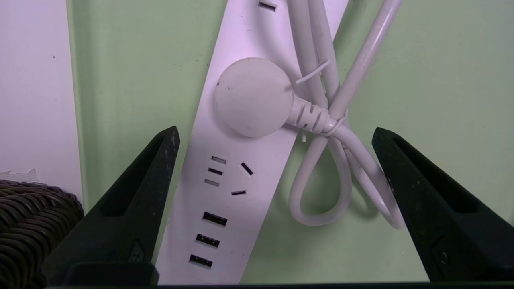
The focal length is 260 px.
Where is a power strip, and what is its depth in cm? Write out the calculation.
Pixel: (234, 163)
Endpoints: (191, 133), (287, 159)
Size in the image = sqrt((287 - 191)**2 + (159 - 133)**2) = 99 px
Actual size ~ 4.9 cm
Depth = focal length * actual size / size in the image = 260 * 4.9 / 99 = 12.9 cm
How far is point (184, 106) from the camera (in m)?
0.15
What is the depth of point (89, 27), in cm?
14.4
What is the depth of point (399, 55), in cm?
13.7
